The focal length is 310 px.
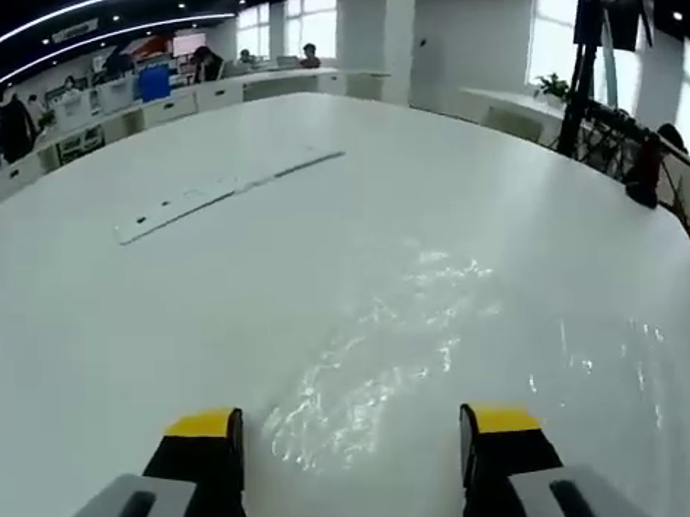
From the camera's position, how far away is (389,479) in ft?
0.33

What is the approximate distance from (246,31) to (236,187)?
680.7 centimetres

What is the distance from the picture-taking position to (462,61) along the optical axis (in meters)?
3.61

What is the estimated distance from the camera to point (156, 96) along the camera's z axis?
1639 mm

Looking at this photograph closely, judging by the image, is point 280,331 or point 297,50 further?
point 297,50

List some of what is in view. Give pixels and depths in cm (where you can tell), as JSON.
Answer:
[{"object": "round white table", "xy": [93, 310], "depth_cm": 16.6}, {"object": "clear plastic zip bag", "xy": [377, 369]}]

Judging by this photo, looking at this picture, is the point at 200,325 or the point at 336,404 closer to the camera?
the point at 336,404

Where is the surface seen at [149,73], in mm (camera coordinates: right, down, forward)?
(-1345, -1283, 1517)

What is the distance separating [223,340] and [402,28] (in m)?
4.68

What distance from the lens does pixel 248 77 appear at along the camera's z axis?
2.41m

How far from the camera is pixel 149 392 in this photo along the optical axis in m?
0.13

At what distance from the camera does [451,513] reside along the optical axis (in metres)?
0.09

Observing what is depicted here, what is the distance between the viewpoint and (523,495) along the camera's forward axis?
46 mm

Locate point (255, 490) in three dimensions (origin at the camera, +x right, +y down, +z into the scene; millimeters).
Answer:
(-37, 93, 96)

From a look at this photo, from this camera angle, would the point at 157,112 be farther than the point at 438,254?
Yes

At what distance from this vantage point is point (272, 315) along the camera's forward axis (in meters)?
0.17

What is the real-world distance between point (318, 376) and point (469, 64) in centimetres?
482.2

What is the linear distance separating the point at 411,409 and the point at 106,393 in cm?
16.2
